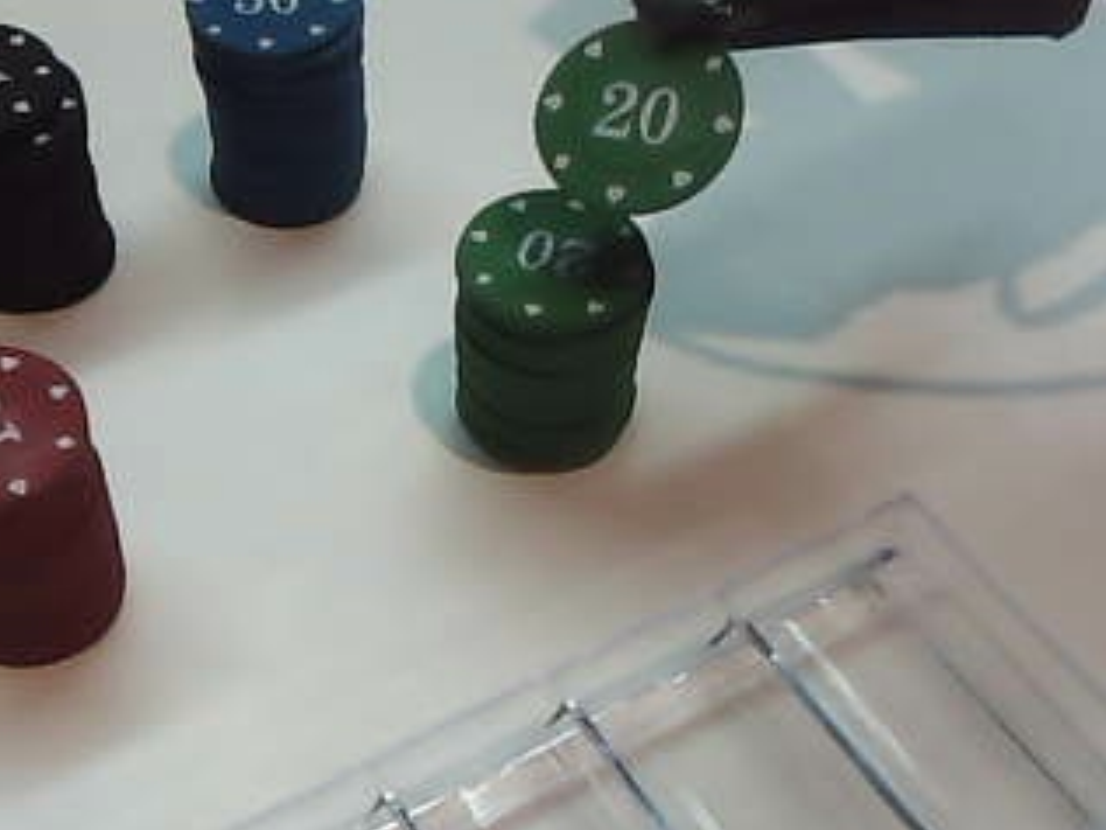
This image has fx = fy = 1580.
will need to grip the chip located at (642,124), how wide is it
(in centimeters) 3.7 cm
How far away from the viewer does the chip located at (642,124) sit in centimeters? 30.1 cm
